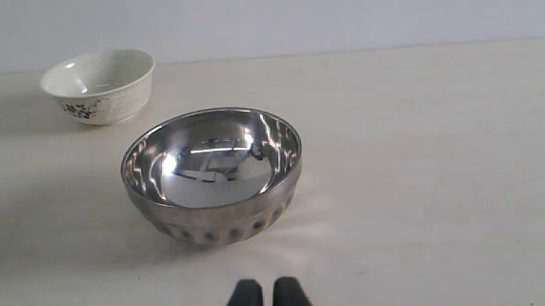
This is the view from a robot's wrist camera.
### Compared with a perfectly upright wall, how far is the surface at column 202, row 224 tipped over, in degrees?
~10 degrees.

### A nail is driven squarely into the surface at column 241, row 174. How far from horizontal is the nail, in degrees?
~73 degrees.

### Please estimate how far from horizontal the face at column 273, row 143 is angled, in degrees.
~48 degrees.

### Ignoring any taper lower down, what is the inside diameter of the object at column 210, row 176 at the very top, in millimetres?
~120 millimetres.

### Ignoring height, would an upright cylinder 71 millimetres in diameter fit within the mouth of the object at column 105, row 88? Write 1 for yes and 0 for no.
1

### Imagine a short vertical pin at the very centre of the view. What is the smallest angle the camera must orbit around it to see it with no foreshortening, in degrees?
~34 degrees.

